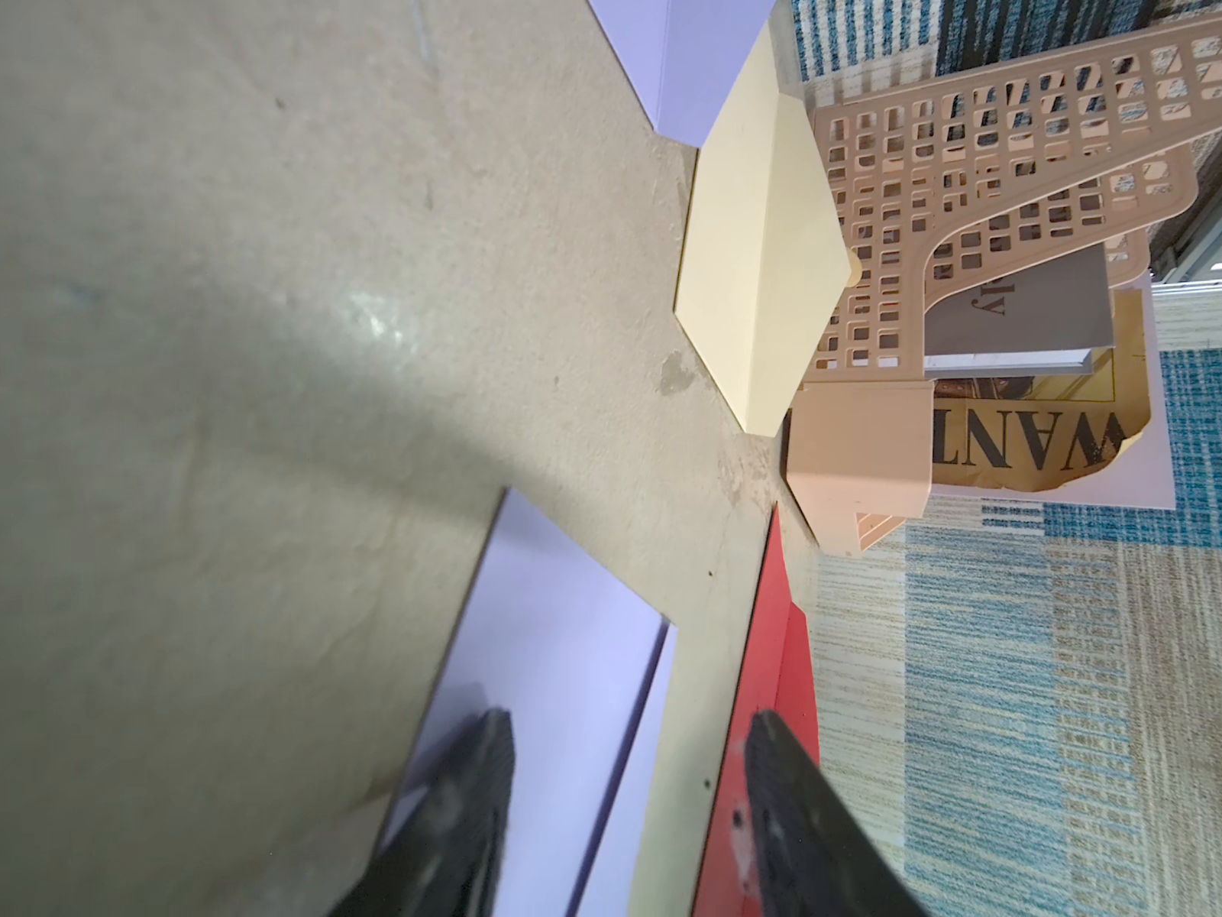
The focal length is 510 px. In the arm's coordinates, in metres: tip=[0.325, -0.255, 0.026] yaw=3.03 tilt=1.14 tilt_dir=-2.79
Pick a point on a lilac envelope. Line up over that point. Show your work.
Lilac envelope: pixel (680, 43)
Where the gripper would land: (548, 708)
Gap right in the picture ≈ 0.071 m
Gap up in the picture ≈ 0.164 m
Picture right, in the arm's axes = (cos(yaw), sin(yaw)) = (cos(3.03), sin(3.03)) = (-0.994, 0.111)
Picture up, in the arm's axes = (-sin(yaw), cos(yaw)) = (-0.111, -0.994)
Move = gap right × picture right + gap up × picture up = 0.071 × (-0.994, 0.111) + 0.164 × (-0.111, -0.994) = (-0.089, -0.155) m
Target = tip + move = (0.325, -0.255) + (-0.089, -0.155) = (0.236, -0.410) m
Distance to move = √((-0.089)² + (-0.155)²) = 0.179 m
Lined up before the move (within 0.02 m)? 0.179 ≥ 0.02, so no
